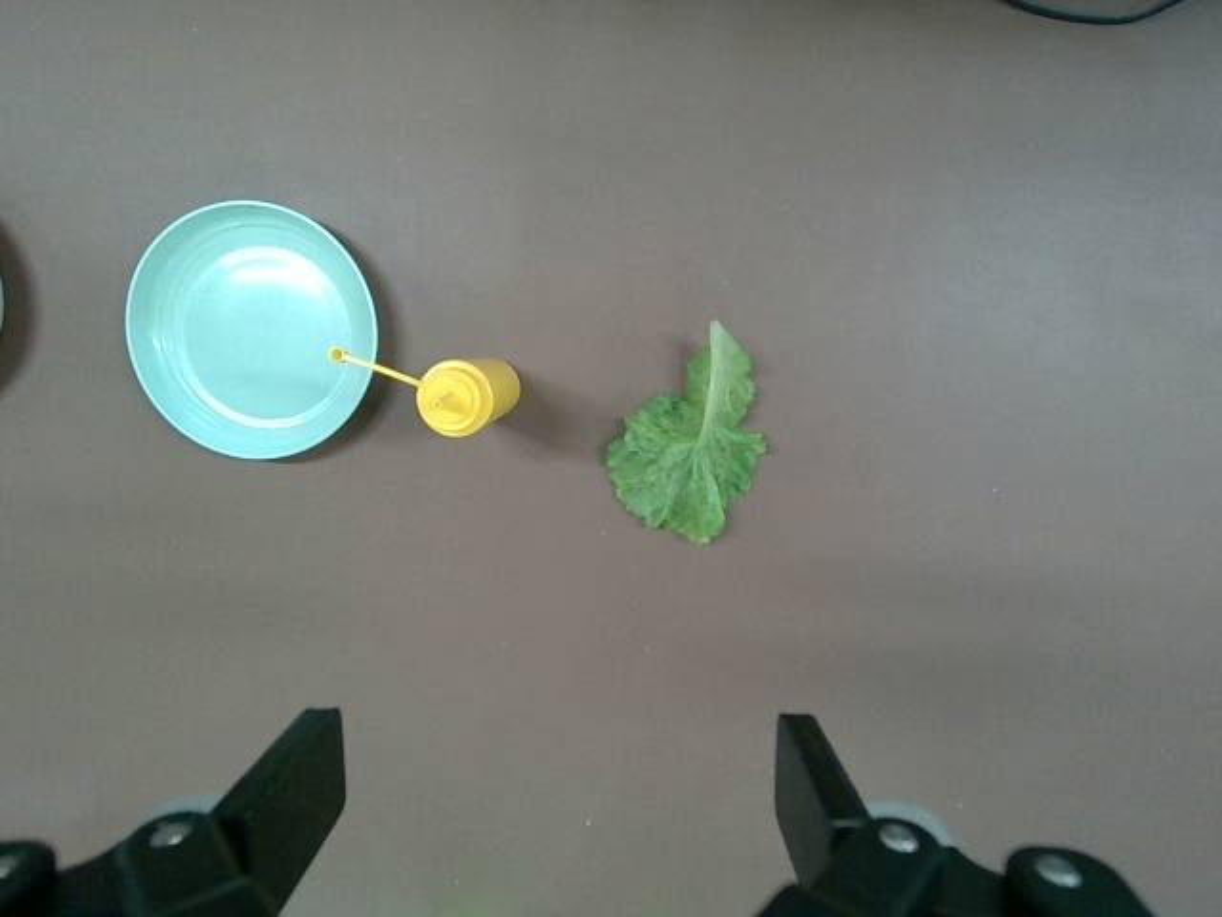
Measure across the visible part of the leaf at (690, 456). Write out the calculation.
Real span ≈ 13.8 cm
Edge pixels: (638, 515), (753, 387)
Span in the image = √((753 − 638)² + (515 − 387)²) = 172 px
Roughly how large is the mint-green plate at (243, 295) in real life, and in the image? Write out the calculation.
Real span ≈ 20.0 cm
Edge pixels: (193, 212), (310, 448)
Span in the image = √((310 − 193)² + (448 − 212)²) = 263 px
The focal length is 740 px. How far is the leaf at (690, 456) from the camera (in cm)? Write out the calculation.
Depth = focal length × real span / span in the image = 740 × 13.8 / 172 = 59.4 cm
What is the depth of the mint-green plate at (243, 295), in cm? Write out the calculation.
Depth = focal length × real span / span in the image = 740 × 20.0 / 263 = 56.3 cm
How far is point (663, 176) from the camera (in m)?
0.572
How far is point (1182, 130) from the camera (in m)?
0.559
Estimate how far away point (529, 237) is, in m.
0.581
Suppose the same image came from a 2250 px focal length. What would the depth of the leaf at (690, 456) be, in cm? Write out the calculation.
Depth = focal length × real span / span in the image = 2250 × 13.8 / 172 = 180.5 cm
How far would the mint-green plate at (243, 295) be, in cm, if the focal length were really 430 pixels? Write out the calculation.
Depth = focal length × real span / span in the image = 430 × 20.0 / 263 = 32.7 cm
